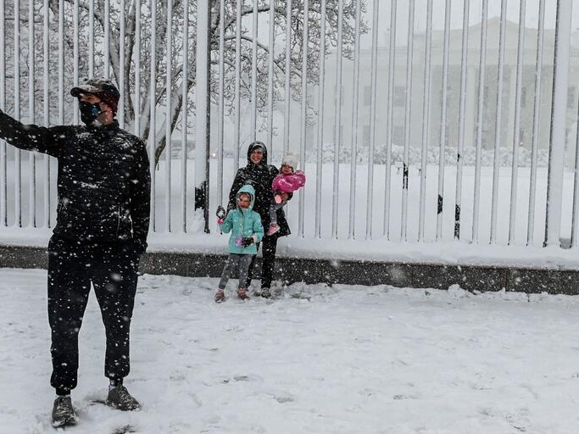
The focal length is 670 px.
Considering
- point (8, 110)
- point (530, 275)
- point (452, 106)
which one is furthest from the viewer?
point (8, 110)

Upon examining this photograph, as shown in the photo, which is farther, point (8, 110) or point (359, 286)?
point (8, 110)

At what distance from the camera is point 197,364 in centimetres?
462

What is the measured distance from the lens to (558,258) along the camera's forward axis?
266 inches

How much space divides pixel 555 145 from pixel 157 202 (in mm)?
4517

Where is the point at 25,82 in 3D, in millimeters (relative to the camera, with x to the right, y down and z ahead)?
(-3999, -2035, 10397)

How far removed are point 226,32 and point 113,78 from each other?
1622 mm

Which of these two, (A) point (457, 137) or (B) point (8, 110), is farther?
(B) point (8, 110)

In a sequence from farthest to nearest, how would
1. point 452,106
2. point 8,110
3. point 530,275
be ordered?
point 8,110
point 452,106
point 530,275

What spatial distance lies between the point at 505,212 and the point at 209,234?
3507 millimetres

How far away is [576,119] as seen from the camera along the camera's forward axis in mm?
6927

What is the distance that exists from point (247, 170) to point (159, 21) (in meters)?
2.86

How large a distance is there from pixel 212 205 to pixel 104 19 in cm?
239

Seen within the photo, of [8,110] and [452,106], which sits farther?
[8,110]

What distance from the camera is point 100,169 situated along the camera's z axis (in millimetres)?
3618

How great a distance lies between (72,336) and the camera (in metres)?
3.64

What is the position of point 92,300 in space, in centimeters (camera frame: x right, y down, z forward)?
(-189, 80, 658)

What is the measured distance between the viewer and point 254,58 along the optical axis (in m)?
7.33

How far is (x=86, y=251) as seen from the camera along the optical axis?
3.61 m

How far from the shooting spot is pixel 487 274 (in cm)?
688

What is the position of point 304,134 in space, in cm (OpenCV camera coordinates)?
(17, -90, 735)

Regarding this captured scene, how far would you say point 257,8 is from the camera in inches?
293

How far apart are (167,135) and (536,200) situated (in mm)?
4153
